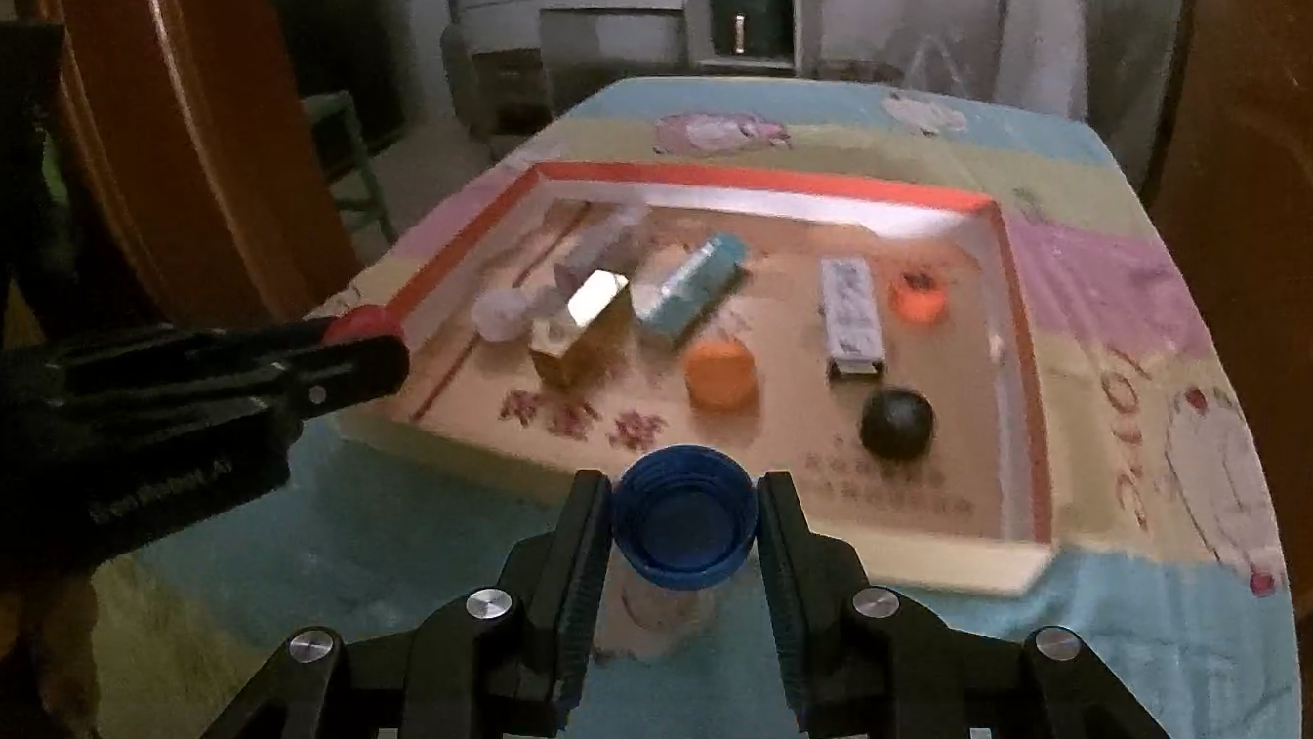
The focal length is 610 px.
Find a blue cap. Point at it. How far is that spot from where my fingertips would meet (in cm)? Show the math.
Where the fingertips would meet: pixel (691, 498), depth: about 12.9 cm
Blue cap: pixel (685, 507), depth: about 12.4 cm
Forward = object depth - fingertip depth = 12.4 - 12.9 = -0.5 cm
Right of the fingertips: about -0.1 cm
Down from the fingertips: about 0.1 cm
Straight-line distance = sqrt(forward^2 + right^2 + down^2) = sqrt((-0.5)^2 + (-0.1)^2 + 0.1^2) = 0.5 cm
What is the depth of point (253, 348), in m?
0.157
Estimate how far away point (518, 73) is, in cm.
193.6
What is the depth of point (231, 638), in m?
0.170
